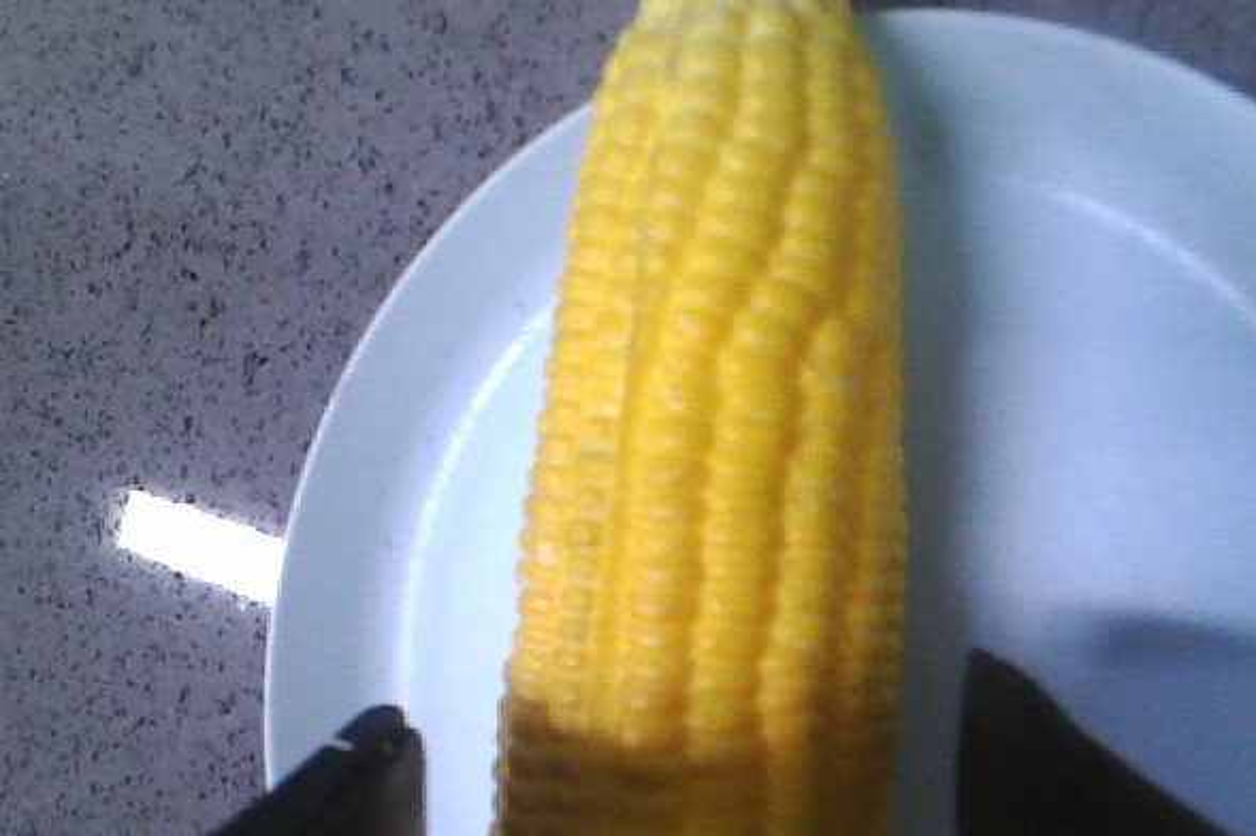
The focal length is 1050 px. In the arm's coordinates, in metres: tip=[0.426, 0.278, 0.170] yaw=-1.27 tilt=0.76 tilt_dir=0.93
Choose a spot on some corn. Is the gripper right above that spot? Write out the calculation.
Corn: pixel (698, 736)
Going straight down, the gripper lands at: (702, 775)
Offset right in the picture ≈ 0.002 m
Offset up in the picture ≈ 0.004 m
Picture right, in the arm's axes = (cos(yaw), sin(yaw)) = (cos(-1.27), sin(-1.27)) = (0.296, -0.955)
Picture up, in the arm's axes = (-sin(yaw), cos(yaw)) = (0.955, 0.296)
Move = offset right * picture right + offset up * picture up = 0.002 * (0.296, -0.955) + 0.004 * (0.955, 0.296) = (0.004, -0.001) m
Target = tip + move = (0.426, 0.278) + (0.004, -0.001) = (0.430, 0.277) m
Distance to move = sqrt(0.004^2 + (-0.001)^2) = 0.004 m
Lined up (within 0.02 m)? 0.004 < 0.02, so yes
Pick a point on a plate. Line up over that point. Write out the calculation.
Plate: pixel (1135, 261)
Going straight down, the gripper lands at: (702, 775)
Offset right in the picture ≈ 0.047 m
Offset up in the picture ≈ 0.062 m
Picture right, in the arm's axes = (cos(yaw), sin(yaw)) = (cos(-1.27), sin(-1.27)) = (0.296, -0.955)
Picture up, in the arm's axes = (-sin(yaw), cos(yaw)) = (0.955, 0.296)
Move = offset right * picture right + offset up * picture up = 0.047 * (0.296, -0.955) + 0.062 * (0.955, 0.296) = (0.073, -0.027) m
Target = tip + move = (0.426, 0.278) + (0.073, -0.027) = (0.499, 0.251) m
Distance to move = sqrt(0.073^2 + (-0.027)^2) = 0.078 m
Lined up to begin with (within 0.02 m)? 0.078 >= 0.02, so no
